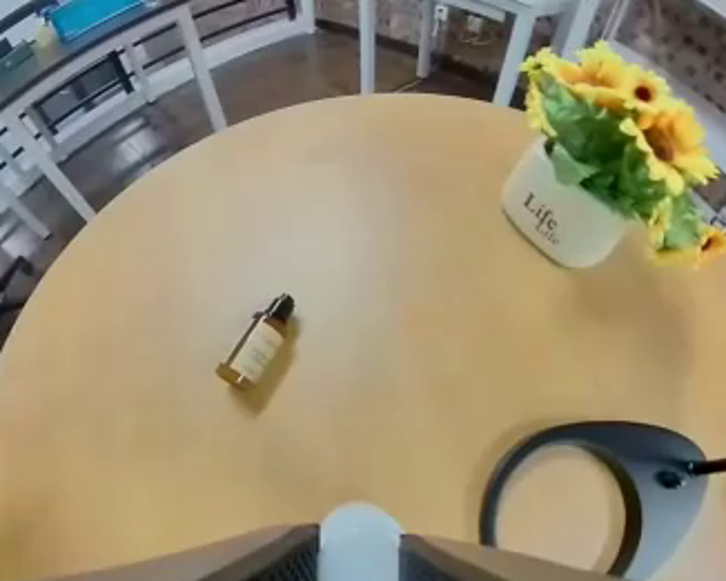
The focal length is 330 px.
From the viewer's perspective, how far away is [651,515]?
0.170 metres

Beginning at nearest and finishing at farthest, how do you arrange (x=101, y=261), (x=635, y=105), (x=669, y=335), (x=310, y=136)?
(x=635, y=105)
(x=669, y=335)
(x=101, y=261)
(x=310, y=136)

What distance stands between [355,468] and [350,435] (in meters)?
0.025

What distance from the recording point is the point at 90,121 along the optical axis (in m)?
1.850

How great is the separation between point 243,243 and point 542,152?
0.291m

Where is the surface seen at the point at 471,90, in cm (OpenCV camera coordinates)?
(65.2, -125.9, 195.2)

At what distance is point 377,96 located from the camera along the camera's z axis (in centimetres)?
47.1

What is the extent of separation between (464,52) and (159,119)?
1928 mm

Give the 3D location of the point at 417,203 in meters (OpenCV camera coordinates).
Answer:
(0.056, -0.091, 0.350)

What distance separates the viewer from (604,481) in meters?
0.201

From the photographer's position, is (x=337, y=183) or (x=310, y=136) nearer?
(x=337, y=183)

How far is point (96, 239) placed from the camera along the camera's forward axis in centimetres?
34.4

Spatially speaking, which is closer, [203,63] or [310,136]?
[310,136]

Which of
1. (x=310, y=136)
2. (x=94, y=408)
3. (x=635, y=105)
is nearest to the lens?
(x=635, y=105)

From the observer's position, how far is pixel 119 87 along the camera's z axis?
1.981 meters

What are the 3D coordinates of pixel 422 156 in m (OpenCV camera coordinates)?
(0.068, -0.159, 0.393)

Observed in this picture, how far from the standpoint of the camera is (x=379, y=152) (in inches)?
15.64

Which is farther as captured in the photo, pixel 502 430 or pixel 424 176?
pixel 424 176

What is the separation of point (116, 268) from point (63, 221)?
1790mm

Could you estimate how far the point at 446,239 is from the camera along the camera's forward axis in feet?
1.066

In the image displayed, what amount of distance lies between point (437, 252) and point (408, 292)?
0.054m

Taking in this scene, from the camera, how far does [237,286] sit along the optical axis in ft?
0.982

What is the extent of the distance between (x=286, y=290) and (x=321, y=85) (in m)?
2.136
